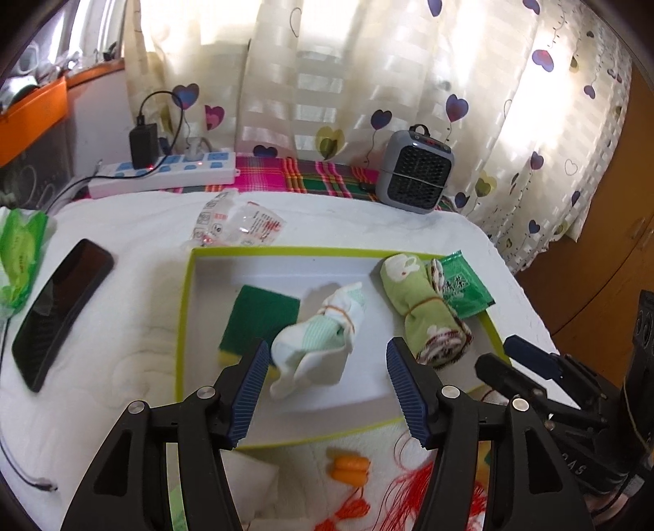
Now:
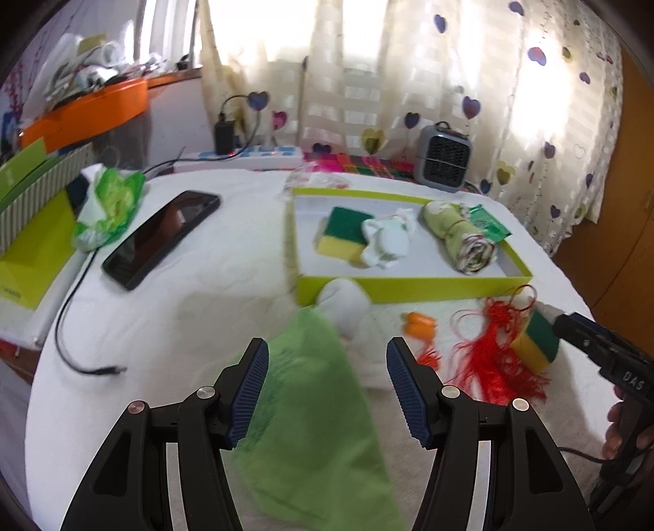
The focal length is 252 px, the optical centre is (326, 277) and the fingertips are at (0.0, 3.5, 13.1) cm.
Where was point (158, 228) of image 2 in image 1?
[53, 301]
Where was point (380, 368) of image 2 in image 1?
[296, 524]
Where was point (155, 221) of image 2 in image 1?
[52, 287]
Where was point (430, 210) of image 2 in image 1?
[390, 273]
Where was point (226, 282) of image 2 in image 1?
[117, 401]
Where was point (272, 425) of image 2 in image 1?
out of view
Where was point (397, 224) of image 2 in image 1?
[331, 327]
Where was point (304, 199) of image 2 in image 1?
[207, 263]
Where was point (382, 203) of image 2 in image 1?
[322, 262]
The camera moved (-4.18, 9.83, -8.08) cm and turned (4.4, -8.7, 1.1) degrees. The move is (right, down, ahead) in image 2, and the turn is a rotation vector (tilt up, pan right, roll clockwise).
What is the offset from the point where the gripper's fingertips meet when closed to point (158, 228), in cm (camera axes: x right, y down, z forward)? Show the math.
In image 1: (53, 301)
Lens distortion: too large to triangulate
Depth by eye ≈ 23.9 cm
Right of the camera ≈ -19.2 cm
Down from the camera ≈ -5.6 cm
From the fingertips = (right, down, depth) - fingertips = (-19.2, -5.6, 23.9) - (0.0, 3.5, 13.1) = (-19.2, -9.1, 10.8) cm
Would closing now pinch that exact spot? no
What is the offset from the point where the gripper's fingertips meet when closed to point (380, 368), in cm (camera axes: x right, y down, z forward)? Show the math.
In image 1: (296, 524)
Lens distortion: too large to triangulate
Depth by eye ≈ 17.4 cm
Right of the camera ≈ 4.0 cm
Down from the camera ≈ 6.7 cm
From the fingertips = (right, down, depth) - fingertips = (4.0, 6.7, 17.4) - (0.0, 3.5, 13.1) = (4.0, 3.2, 4.3) cm
Would closing now pinch that exact spot? no
